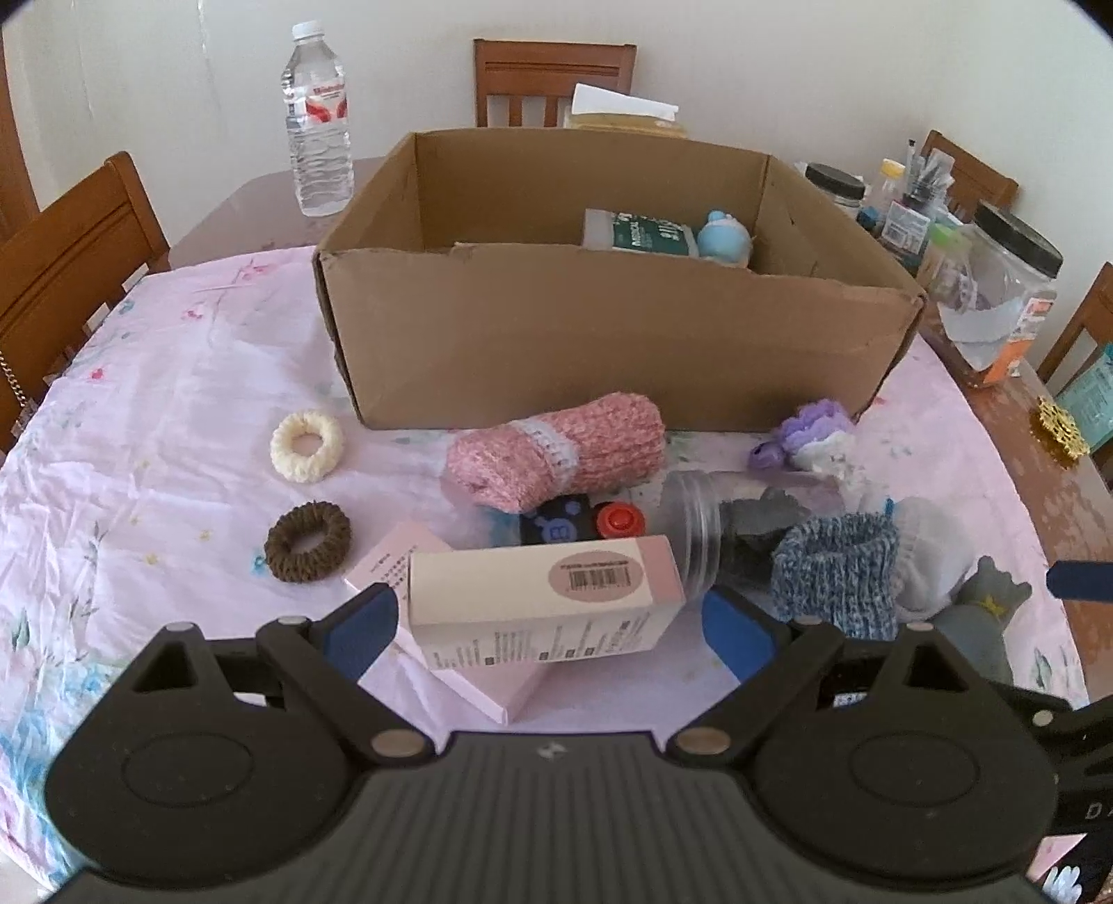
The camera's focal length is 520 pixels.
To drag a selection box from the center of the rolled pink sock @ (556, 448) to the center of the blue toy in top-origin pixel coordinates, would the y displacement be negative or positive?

Negative

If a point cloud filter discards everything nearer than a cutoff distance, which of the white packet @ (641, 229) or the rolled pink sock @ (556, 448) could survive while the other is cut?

The white packet

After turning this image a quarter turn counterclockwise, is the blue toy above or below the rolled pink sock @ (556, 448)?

Above

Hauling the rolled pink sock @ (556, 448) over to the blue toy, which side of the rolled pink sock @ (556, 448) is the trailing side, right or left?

Left

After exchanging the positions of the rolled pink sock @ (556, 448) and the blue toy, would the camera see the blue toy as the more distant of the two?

No

